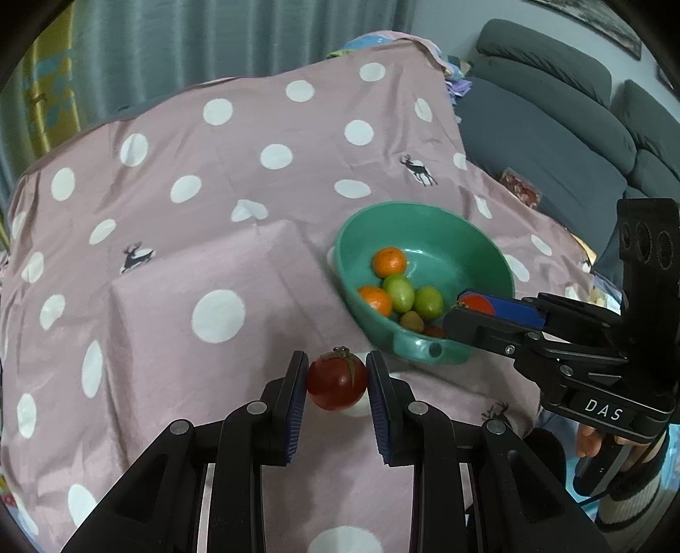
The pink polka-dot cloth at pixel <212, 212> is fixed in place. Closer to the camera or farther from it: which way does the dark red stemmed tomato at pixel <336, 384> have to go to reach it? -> Farther
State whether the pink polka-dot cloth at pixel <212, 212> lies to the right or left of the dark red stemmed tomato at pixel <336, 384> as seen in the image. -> Left
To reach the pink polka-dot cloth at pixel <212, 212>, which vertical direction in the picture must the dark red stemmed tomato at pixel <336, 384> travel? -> Up
